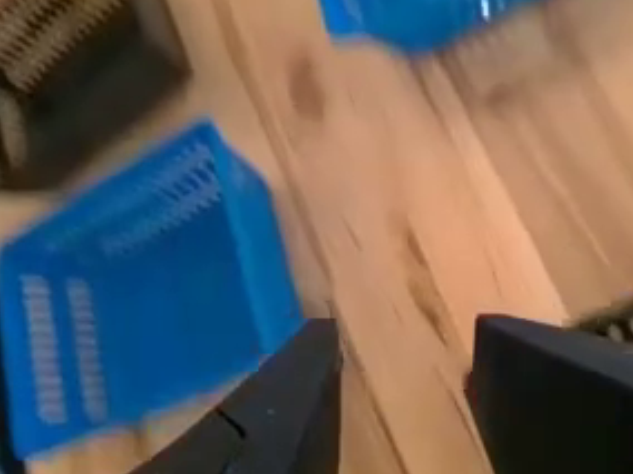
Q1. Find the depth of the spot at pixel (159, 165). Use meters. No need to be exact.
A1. Looks like 0.34m.

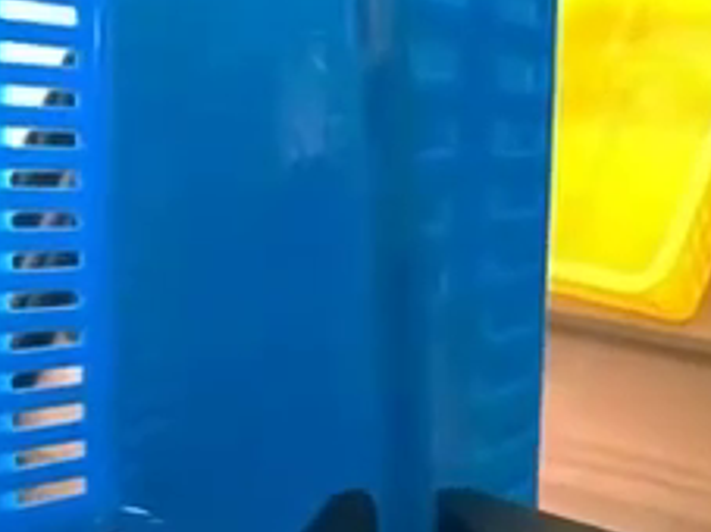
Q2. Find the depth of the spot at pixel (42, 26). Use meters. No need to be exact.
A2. Looks like 0.19m.

